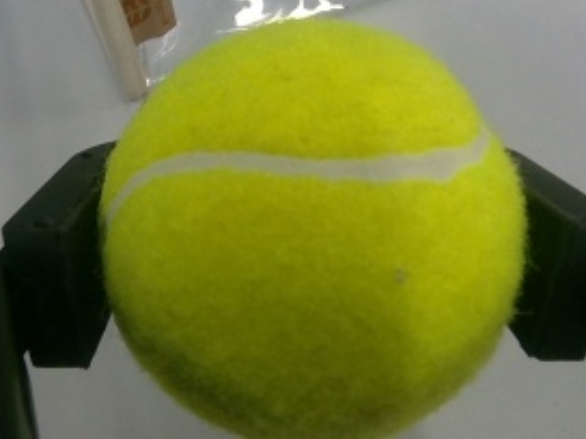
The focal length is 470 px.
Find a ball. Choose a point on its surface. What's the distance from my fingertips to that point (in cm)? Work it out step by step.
Where the fingertips would meet: pixel (294, 207), depth ≈ 11.2 cm
Ball: pixel (309, 222), depth ≈ 5.9 cm
Ahead = object depth - fingertip depth = 5.9 - 11.2 = -5.3 cm
Right of the fingertips ≈ -0.2 cm
Down from the fingertips ≈ -0.1 cm
Distance = √(ahead² + right² + down²) = √((-5.3)² + (-0.2)² + (-0.1)²) = 5.3 cm
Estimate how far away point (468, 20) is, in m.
0.192
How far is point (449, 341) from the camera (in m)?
0.061
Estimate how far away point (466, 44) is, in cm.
18.9
